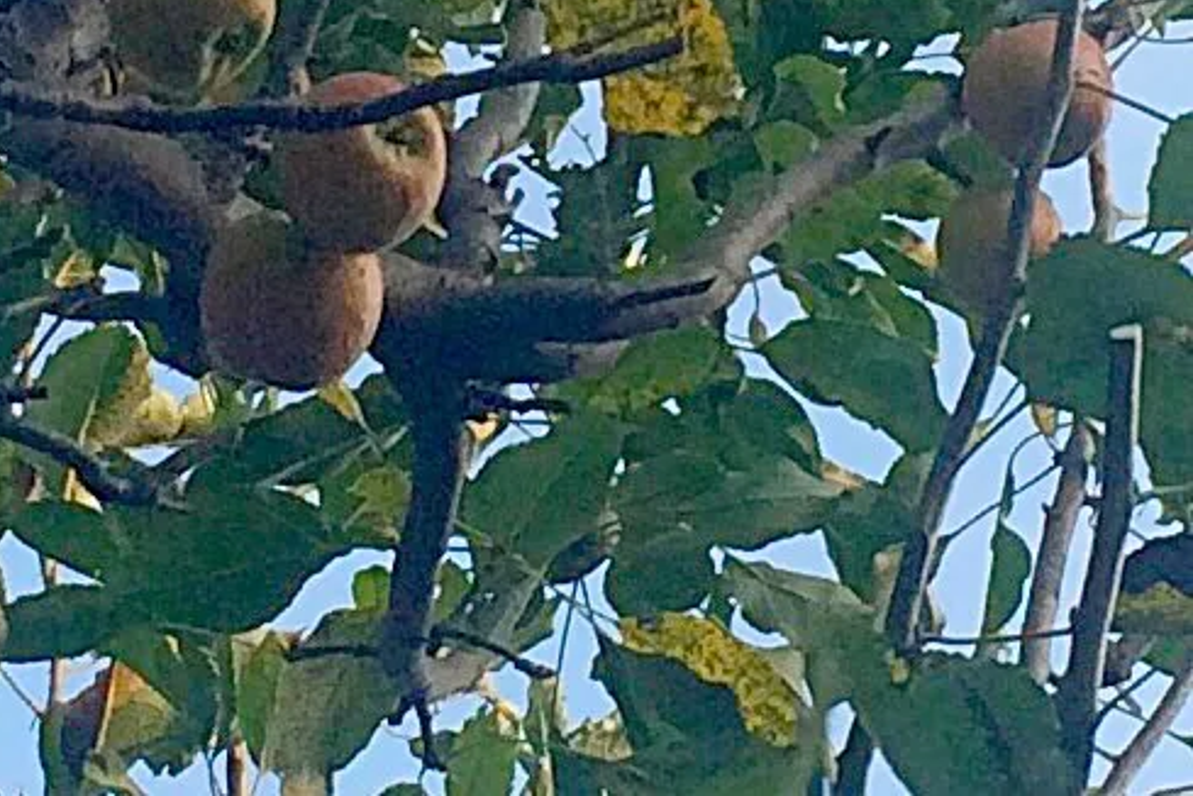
I need the width of the thin twig near (x=1101, y=553). In m, please. Leave out the unit.
Answer:
0.01
Tell me the distance between the camera and the reddish brown apple near (x=286, y=303). In m, please. Leave out the unit.
Answer:
1.59
Tell me how wide the reddish brown apple near (x=286, y=303) is. In m, please. Leave out the unit.
Answer:
0.07
At what distance from the camera does the thin twig near (x=1101, y=553) appear? In m, please. Leave out the unit.
Answer:
1.50
How much distance separates the camera from the tree branch near (x=984, y=347)? In m, please. Leave out the unit.
Answer:
1.56
